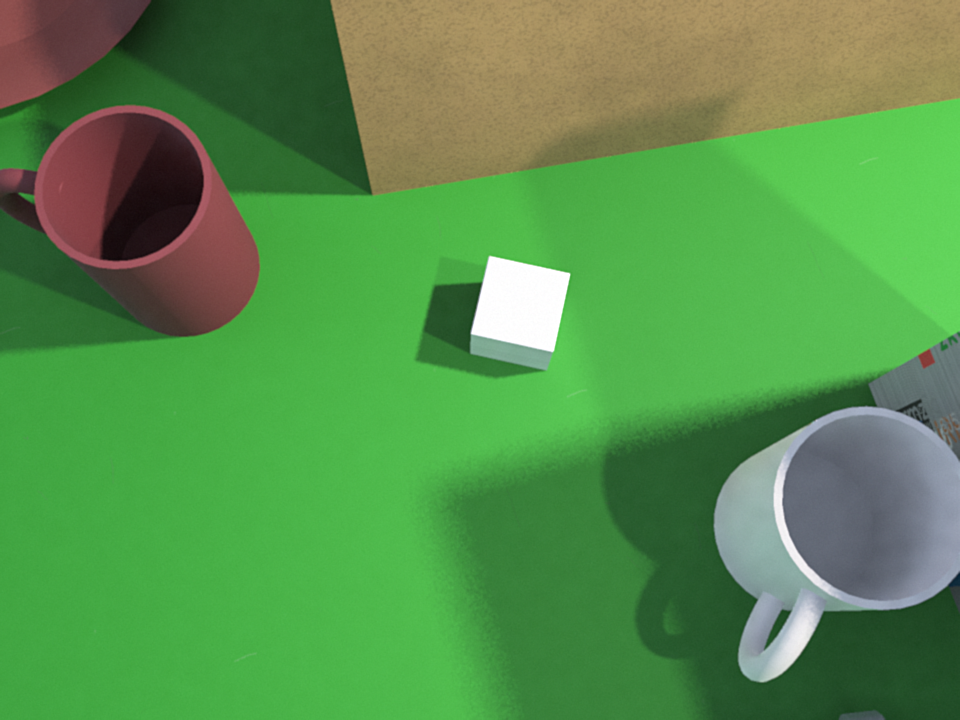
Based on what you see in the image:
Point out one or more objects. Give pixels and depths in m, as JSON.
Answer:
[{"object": "mug", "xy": [842, 523], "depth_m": 0.468}]

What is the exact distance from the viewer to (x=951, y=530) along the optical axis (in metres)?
0.391

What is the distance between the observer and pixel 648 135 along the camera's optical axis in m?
0.499

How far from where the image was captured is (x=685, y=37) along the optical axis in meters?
0.415

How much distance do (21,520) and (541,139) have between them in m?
0.293

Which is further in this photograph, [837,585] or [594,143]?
[594,143]

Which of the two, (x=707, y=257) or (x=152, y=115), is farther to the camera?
(x=707, y=257)

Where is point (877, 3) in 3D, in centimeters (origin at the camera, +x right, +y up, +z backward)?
(16.0, 14.3, -41.7)

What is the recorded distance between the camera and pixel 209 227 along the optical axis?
410 millimetres

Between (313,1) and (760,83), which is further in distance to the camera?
(313,1)

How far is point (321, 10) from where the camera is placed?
1.744ft

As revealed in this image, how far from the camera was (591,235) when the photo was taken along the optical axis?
504mm

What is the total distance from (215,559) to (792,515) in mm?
260

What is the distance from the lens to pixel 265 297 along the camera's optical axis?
0.494 metres

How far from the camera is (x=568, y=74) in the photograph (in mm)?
426

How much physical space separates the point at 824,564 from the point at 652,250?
16.5 centimetres

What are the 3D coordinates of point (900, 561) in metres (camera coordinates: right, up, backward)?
(0.173, -0.083, -0.427)

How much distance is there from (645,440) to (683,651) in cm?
9.5
